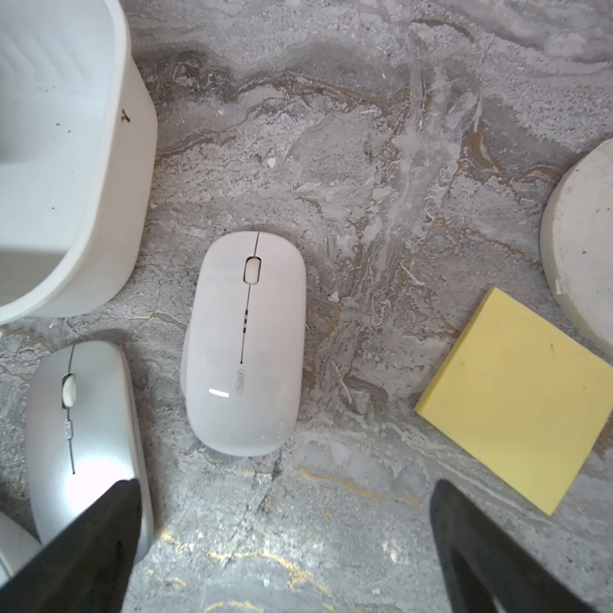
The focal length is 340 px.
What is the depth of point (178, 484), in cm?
18.8
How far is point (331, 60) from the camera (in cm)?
21.9
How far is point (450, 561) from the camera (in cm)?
8.4
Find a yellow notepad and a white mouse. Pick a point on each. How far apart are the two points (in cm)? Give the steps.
Yellow notepad: pixel (521, 397), depth ≈ 17.4 cm
White mouse: pixel (245, 333), depth ≈ 16.7 cm
Difference across the image ≈ 14.3 cm
Depth difference = 17.4 - 16.7 = 0.7 cm
Straight-line distance = √(difference across the image² + depth difference²) = √(14.3² + 0.7²) = 14.3 cm
